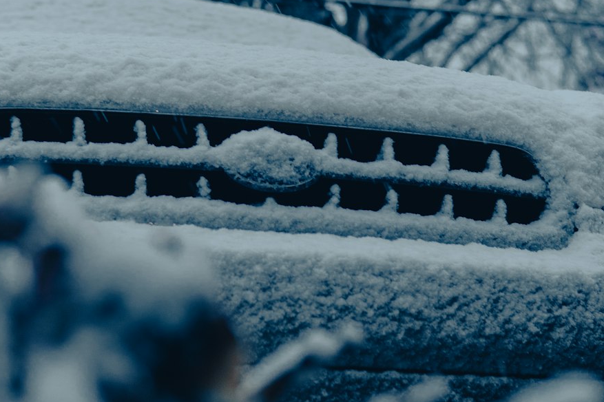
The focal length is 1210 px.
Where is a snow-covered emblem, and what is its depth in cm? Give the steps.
Pixel: (268, 160)
Edge pixels: (215, 150), (318, 171)
Size in the image = sqrt((318 - 215)^2 + (171 - 150)^2) = 105 px
Physical size: about 13.5 cm
Depth = focal length * physical size / size in the image = 1210 * 13.5 / 105 = 155.6 cm
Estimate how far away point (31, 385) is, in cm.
76.3
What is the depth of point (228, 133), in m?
1.588
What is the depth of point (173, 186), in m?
1.582
